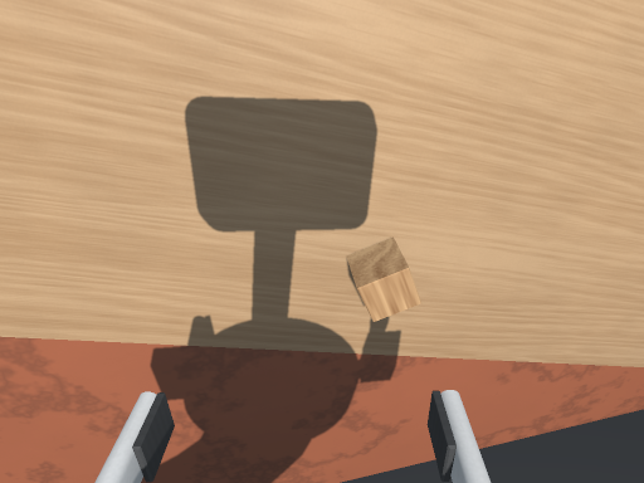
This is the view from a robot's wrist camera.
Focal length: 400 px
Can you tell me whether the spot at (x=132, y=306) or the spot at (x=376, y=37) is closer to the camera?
the spot at (x=376, y=37)
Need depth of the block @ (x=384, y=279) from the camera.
14.7 cm
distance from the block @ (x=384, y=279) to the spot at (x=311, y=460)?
17.4 cm
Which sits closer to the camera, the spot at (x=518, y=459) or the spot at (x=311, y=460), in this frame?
the spot at (x=311, y=460)
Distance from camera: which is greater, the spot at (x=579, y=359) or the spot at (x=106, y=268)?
the spot at (x=579, y=359)
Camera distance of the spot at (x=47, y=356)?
17.3 cm
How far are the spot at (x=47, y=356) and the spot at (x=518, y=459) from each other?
61.2 cm
